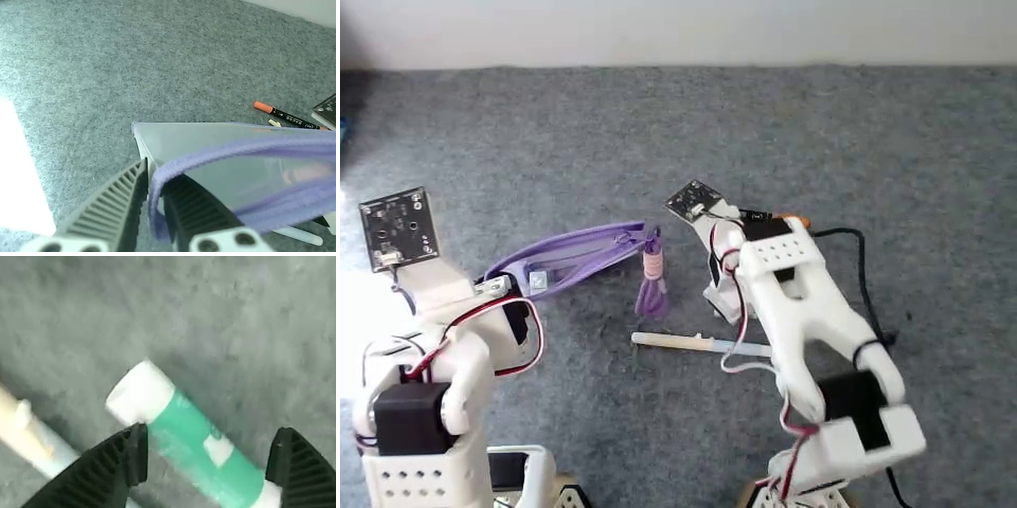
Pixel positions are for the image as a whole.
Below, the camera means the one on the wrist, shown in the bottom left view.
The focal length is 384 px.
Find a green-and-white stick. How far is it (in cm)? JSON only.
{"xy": [193, 452], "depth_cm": 12.7}
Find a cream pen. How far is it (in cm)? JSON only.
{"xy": [2, 409], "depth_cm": 12.6}
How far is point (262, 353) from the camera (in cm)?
13.4
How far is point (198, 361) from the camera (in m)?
0.13
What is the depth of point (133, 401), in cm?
12.4
